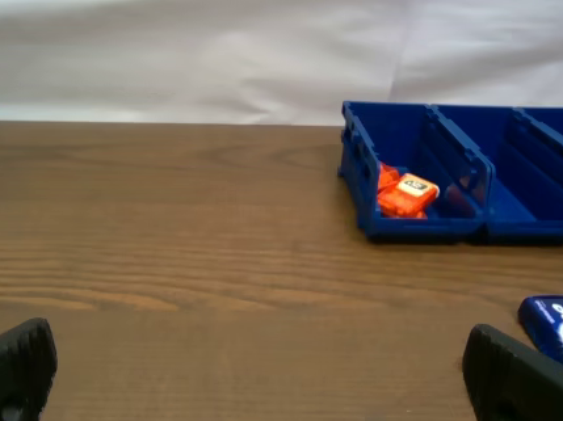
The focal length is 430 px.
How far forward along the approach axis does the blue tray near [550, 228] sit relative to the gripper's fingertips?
Approximately 26.7cm.
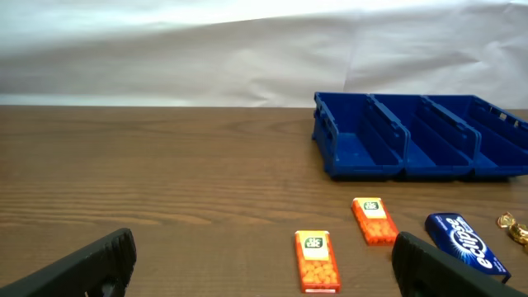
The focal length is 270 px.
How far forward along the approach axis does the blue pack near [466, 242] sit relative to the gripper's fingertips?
Approximately 14.5cm.
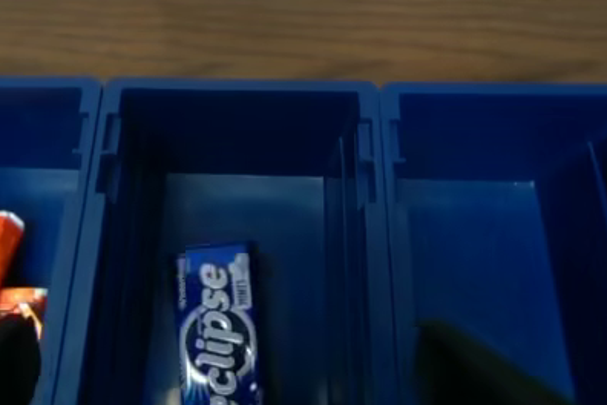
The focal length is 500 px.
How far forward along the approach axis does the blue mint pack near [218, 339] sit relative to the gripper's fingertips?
Approximately 6.4cm.
